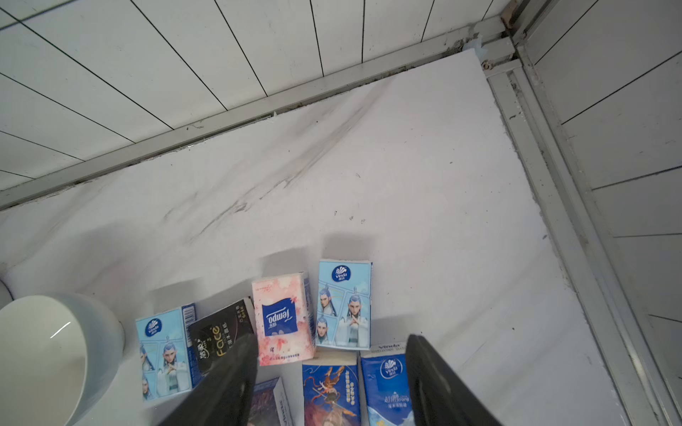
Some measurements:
Depth to the pink packet located at (280, 316), please. Answer in a sentence.
Measured from the camera, the pink packet located at (280, 316) is 22.5 centimetres away.
Depth to the light blue packet located at (345, 306), please. Answer in a sentence.
Measured from the camera, the light blue packet located at (345, 306) is 22.0 centimetres away.
Depth to the spot at pixel (202, 97), please. Answer in a sentence.
Measured from the camera, the spot at pixel (202, 97) is 28.6 centimetres away.
Depth to the spot at pixel (312, 139), please. Answer in a sentence.
Measured from the camera, the spot at pixel (312, 139) is 27.8 centimetres away.
Depth to the spot at pixel (259, 364), please. Answer in a sentence.
Measured from the camera, the spot at pixel (259, 364) is 24.3 centimetres away.
Depth to the spot at pixel (612, 39), please. Answer in a sentence.
Measured from the camera, the spot at pixel (612, 39) is 22.3 centimetres away.
Estimate how far from the lens the spot at pixel (356, 141) is. Answer in a sentence.
The spot at pixel (356, 141) is at a depth of 27.3 centimetres.
